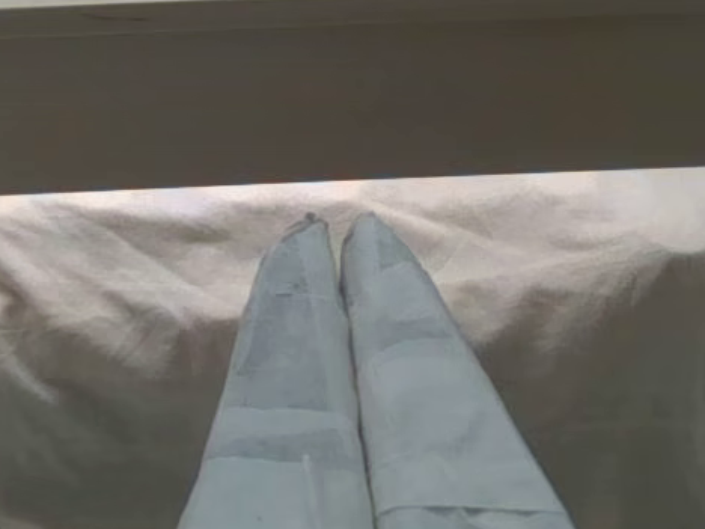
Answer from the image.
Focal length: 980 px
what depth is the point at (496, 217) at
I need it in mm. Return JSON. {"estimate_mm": 782}
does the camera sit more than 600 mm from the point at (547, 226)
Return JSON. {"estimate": true}
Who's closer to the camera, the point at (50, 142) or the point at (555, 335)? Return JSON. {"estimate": "point at (50, 142)"}
